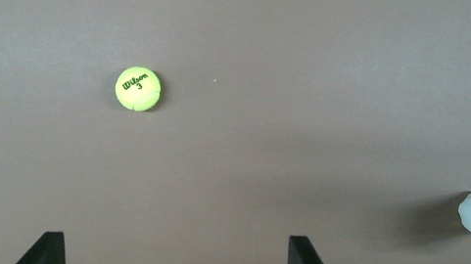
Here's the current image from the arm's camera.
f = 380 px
### Would you say the yellow-green tennis ball is wider than 10 cm?
a. No b. Yes
a

